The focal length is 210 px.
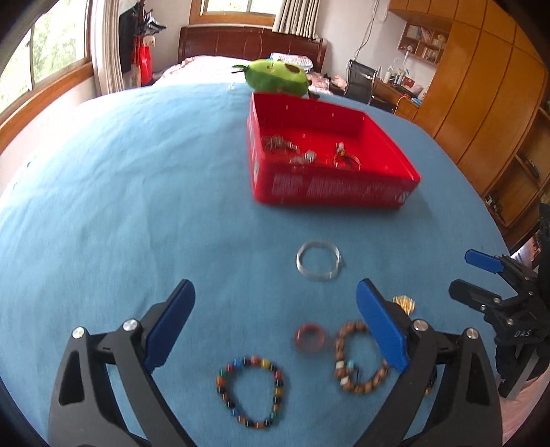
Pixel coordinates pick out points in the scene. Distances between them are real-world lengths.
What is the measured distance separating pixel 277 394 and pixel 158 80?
2.284 metres

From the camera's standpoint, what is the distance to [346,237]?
0.835ft

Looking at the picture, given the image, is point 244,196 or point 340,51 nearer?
point 244,196

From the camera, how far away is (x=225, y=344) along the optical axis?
6.27 inches

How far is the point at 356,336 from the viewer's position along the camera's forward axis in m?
0.182

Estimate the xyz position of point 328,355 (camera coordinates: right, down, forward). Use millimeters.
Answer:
(49, 120, 167)

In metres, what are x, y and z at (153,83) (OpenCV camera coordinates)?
(-1.275, -1.494, 1.541)

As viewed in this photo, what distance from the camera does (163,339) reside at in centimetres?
7.0

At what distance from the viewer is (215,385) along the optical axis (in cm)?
13.5

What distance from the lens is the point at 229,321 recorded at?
17.2 cm

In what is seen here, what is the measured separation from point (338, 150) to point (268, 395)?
38.8 cm

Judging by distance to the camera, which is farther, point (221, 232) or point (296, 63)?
point (296, 63)

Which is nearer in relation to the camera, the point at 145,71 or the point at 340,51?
the point at 145,71

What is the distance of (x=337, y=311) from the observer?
19.5 cm

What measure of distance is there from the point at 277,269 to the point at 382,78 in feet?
10.509

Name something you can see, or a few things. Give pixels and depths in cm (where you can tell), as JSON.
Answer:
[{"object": "wooden bead bracelet", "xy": [340, 347]}, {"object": "blue cloth", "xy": [120, 213], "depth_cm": 21.1}, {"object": "red box", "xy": [330, 189], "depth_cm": 25.2}, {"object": "red-brown ring", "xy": [299, 339]}, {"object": "desk chair", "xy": [359, 81], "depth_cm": 180.1}, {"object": "gold ornament", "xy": [404, 304]}]

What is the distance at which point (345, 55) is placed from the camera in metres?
2.053

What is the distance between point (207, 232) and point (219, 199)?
0.168ft
